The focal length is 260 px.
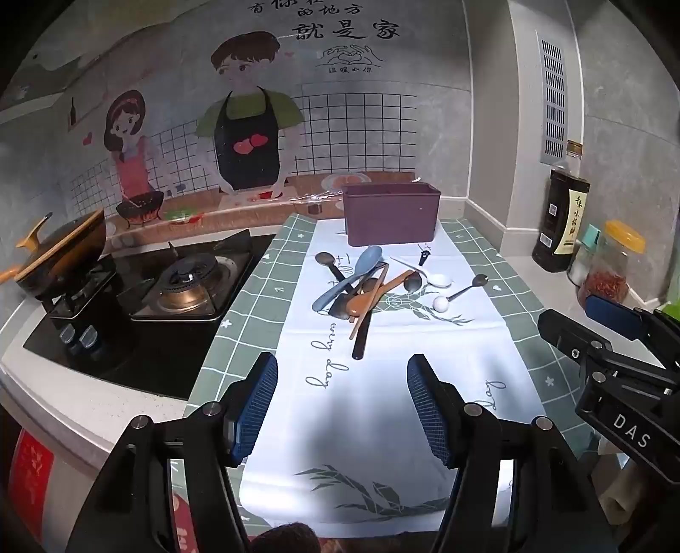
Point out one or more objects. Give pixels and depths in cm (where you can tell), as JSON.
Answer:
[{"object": "blue spoon", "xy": [351, 277], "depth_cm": 40.2}, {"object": "green-and-white cloth", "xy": [383, 405], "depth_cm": 23.4}, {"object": "orange-lidded pan", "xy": [63, 250]}, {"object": "purple utensil box", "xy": [390, 212], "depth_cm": 47.2}, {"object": "wooden spoon", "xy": [373, 295], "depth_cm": 35.1}, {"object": "gas stove", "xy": [191, 284], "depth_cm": 36.8}]

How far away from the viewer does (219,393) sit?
9.29 inches

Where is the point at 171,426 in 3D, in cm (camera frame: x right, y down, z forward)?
(-5.8, 4.8, 6.6)

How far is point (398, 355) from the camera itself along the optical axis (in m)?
0.286

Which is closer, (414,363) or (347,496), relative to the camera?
(414,363)

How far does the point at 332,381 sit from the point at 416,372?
177 mm

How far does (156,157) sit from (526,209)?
35.66 inches

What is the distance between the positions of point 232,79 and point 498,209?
66.6cm

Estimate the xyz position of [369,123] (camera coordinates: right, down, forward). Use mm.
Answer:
(63, -370, 507)

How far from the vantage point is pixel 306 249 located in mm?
510

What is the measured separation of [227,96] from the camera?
1.471ft

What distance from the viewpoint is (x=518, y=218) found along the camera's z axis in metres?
0.430

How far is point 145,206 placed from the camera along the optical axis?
0.590 metres

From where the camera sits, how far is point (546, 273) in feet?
1.330

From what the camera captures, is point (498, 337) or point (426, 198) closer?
point (498, 337)

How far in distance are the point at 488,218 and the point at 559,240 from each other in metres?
0.170

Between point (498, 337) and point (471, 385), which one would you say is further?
point (498, 337)

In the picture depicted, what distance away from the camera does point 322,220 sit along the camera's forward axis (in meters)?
0.628
